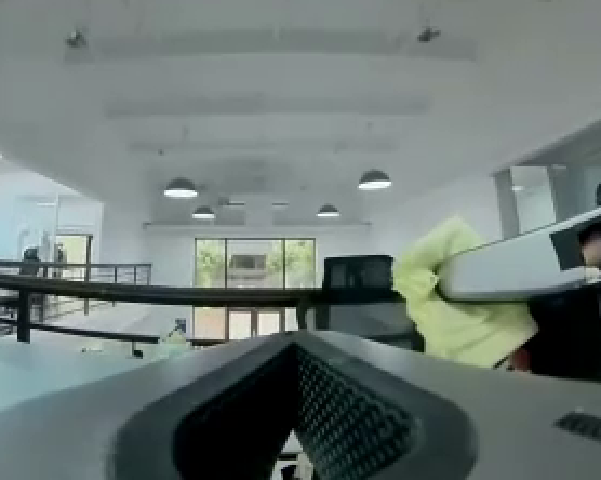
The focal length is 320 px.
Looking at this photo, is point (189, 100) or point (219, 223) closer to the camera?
point (189, 100)

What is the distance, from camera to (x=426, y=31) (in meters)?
2.457

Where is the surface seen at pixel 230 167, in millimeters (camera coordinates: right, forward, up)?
(-1474, 6663, 1539)

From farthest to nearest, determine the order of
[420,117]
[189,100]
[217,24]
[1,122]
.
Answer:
1. [420,117]
2. [189,100]
3. [217,24]
4. [1,122]

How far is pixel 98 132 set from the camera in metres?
4.219

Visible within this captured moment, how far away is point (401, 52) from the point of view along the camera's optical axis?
3904 millimetres

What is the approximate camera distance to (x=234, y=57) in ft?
11.989

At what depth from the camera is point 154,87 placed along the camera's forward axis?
158.58 inches

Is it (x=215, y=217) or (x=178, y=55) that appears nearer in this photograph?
(x=178, y=55)

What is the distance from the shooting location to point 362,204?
7.039 meters

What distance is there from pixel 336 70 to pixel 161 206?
16.041 feet

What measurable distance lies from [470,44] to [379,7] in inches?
62.20

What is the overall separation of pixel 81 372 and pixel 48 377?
11.0 cm

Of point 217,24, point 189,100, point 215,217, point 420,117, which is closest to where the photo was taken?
point 217,24

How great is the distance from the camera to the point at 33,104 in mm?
2649

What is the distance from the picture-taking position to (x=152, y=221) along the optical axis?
22.222 feet

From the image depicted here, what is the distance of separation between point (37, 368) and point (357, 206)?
664.6 centimetres

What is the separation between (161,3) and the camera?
2.528m

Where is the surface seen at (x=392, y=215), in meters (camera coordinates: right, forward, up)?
(1.839, 6.595, 0.464)

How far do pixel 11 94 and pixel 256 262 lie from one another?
554.3cm

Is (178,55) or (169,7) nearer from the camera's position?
(169,7)

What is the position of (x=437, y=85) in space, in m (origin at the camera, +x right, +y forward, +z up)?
(2.230, 4.671, 2.281)

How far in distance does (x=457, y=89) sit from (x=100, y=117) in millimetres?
5751
